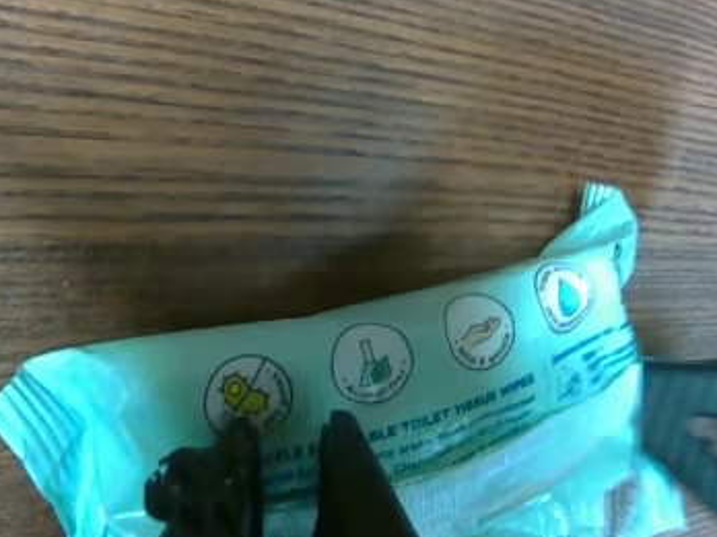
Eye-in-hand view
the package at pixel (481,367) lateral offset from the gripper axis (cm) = right: 3.2
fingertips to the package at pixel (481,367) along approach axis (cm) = 1.6
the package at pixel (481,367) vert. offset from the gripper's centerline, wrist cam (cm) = up: 0.2
